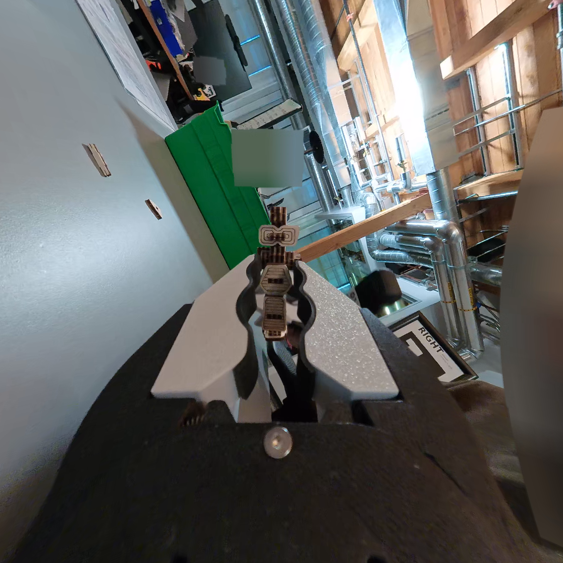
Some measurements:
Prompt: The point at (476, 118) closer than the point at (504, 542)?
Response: Nope

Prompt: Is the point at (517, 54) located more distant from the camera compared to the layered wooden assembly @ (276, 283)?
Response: Yep

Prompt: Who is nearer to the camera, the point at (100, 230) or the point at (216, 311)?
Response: It looks like the point at (216, 311) is nearer.

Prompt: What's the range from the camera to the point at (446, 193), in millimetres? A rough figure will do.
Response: Roughly 2461 mm.

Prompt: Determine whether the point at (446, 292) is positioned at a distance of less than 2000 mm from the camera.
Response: Nope

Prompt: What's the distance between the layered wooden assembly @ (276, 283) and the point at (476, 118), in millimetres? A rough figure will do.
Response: About 3665 mm.

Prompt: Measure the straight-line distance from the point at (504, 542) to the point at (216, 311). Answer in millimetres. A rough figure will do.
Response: Around 88 mm.

